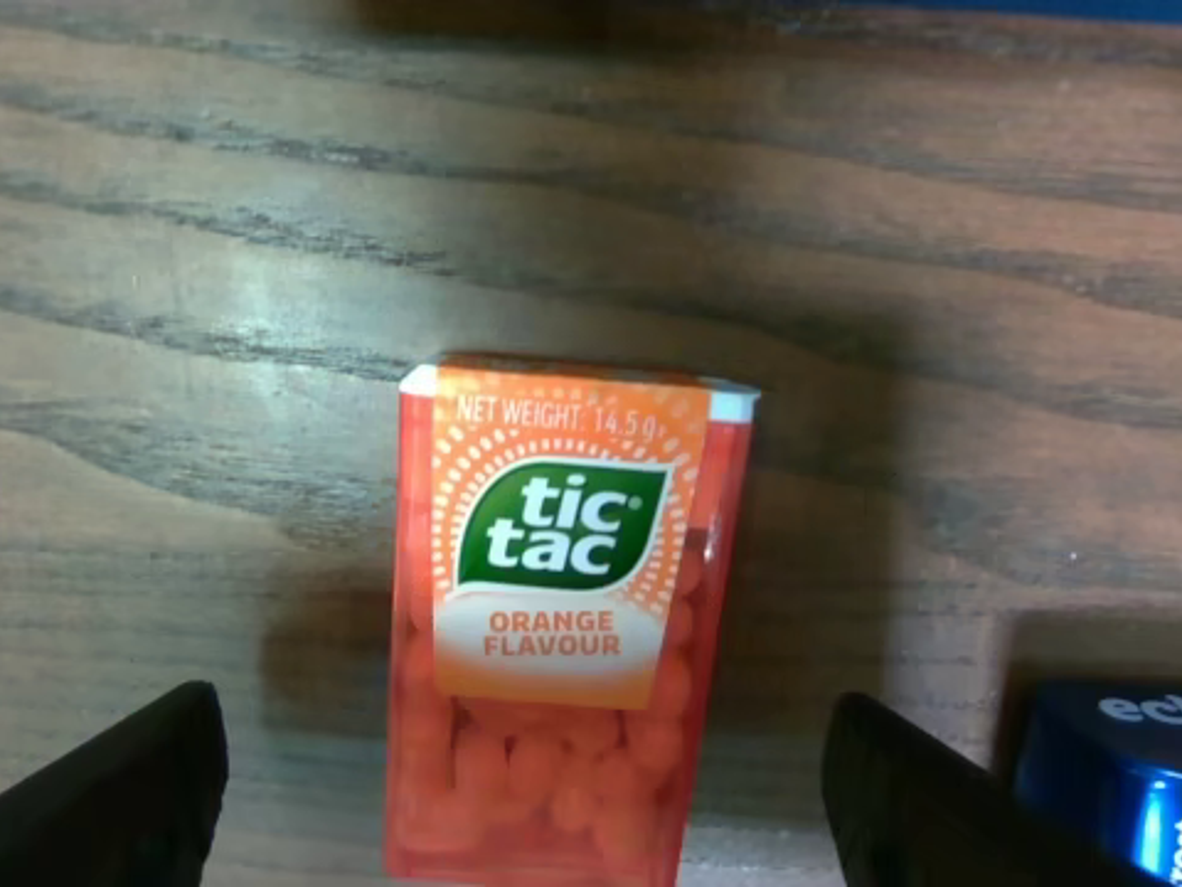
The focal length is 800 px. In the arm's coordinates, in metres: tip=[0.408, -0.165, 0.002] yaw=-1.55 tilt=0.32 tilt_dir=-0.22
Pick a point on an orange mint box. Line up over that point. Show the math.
Orange mint box: pixel (562, 543)
Spot straight below the gripper: (509, 741)
Offset right in the image ≈ 0.006 m
Offset up in the image ≈ 0.026 m
Image right, in the arm's axes = (cos(yaw), sin(yaw)) = (cos(-1.55), sin(-1.55)) = (0.021, -1.000)
Image up, in the arm's axes = (-sin(yaw), cos(yaw)) = (1.000, 0.021)
Move = offset right × image right + offset up × image up = 0.006 × (0.021, -1.000) + 0.026 × (1.000, 0.021) = (0.026, -0.005) m
Target = tip + move = (0.408, -0.165) + (0.026, -0.005) = (0.434, -0.170) m
Distance to move = √(0.026² + (-0.005)²) = 0.026 m
Lined up already (within 0.02 m)? 0.026 ≥ 0.02, so no
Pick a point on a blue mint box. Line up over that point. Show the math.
Blue mint box: pixel (1180, 765)
Spot straight below the gripper: (509, 741)
Offset right in the image ≈ 0.072 m
Offset up in the image ≈ 0.003 m
Image right, in the arm's axes = (cos(yaw), sin(yaw)) = (cos(-1.55), sin(-1.55)) = (0.021, -1.000)
Image up, in the arm's axes = (-sin(yaw), cos(yaw)) = (1.000, 0.021)
Move = offset right × image right + offset up × image up = 0.072 × (0.021, -1.000) + 0.003 × (1.000, 0.021) = (0.005, -0.072) m
Target = tip + move = (0.408, -0.165) + (0.005, -0.072) = (0.413, -0.237) m
Distance to move = √(0.005² + (-0.072)²) = 0.072 m
Lined up already (within 0.02 m)? 0.072 ≥ 0.02, so no
